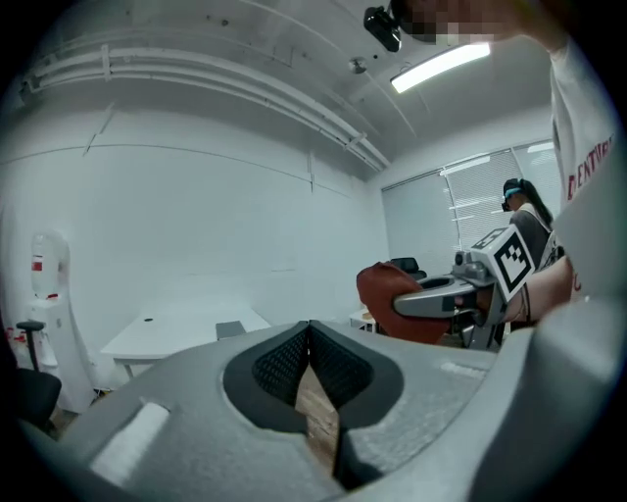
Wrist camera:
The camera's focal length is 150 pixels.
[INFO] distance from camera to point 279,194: 1.57 meters
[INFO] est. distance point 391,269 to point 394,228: 2.57 meters
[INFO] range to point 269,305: 1.34 meters
